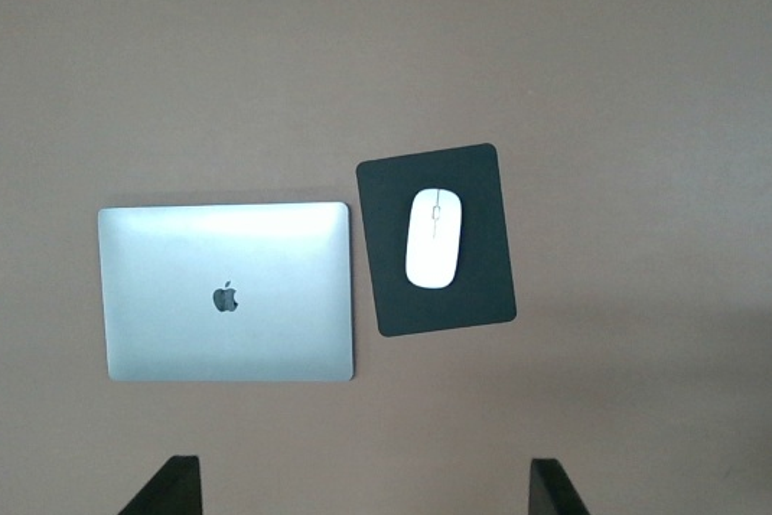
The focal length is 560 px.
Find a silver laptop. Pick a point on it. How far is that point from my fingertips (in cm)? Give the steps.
Where the fingertips would meet: at (364, 487), depth ~ 16.4 cm
Silver laptop: at (224, 292), depth ~ 66.8 cm
Forward = object depth - fingertip depth = 66.8 - 16.4 = 50.4 cm
Right of the fingertips ~ -19.9 cm
Down from the fingertips ~ -4.3 cm
Total distance = sqrt(forward**2 + right**2 + down**2) = sqrt(50.4**2 + (-19.9)**2 + (-4.3)**2) = 54.4 cm
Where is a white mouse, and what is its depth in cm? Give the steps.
Pixel: (432, 254)
Edges: (429, 288), (438, 189)
Size in the image = sqrt((438 - 429)**2 + (288 - 189)**2) = 99 px
Physical size ~ 11.4 cm
Depth = focal length * physical size / size in the image = 560 * 11.4 / 99 = 64.5 cm
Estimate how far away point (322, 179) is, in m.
0.657
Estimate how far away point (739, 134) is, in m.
0.627
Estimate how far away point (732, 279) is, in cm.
64.1
